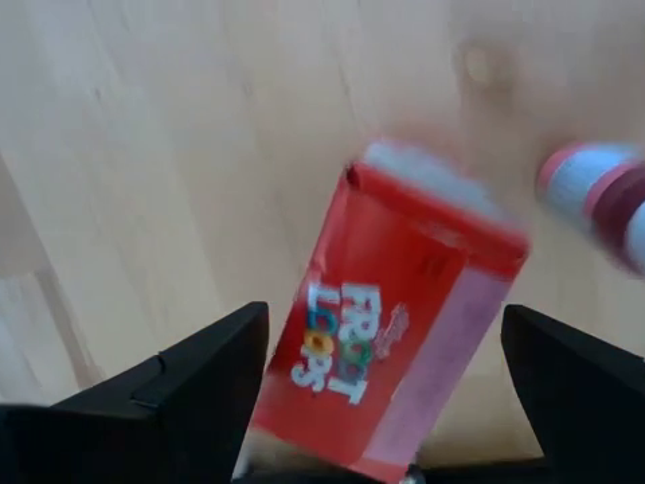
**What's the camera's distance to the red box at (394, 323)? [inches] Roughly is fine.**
4 in

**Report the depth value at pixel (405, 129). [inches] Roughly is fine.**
8 in

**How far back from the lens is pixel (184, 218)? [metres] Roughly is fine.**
0.23 m

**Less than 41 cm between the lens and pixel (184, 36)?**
yes

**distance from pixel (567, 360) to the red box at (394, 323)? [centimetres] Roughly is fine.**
3 cm

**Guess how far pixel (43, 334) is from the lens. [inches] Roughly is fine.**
11 in

